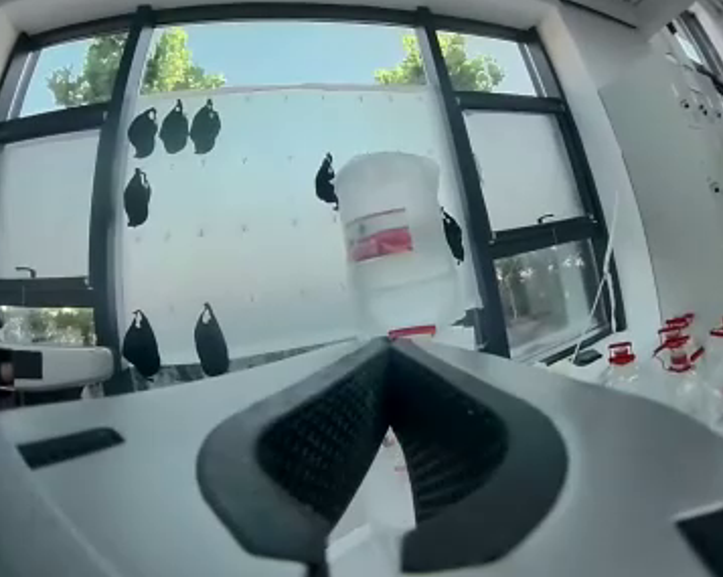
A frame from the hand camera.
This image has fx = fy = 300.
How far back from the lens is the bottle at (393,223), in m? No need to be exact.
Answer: 0.7 metres
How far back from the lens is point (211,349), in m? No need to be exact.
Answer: 1.3 metres
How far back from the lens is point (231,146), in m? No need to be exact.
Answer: 1.3 metres
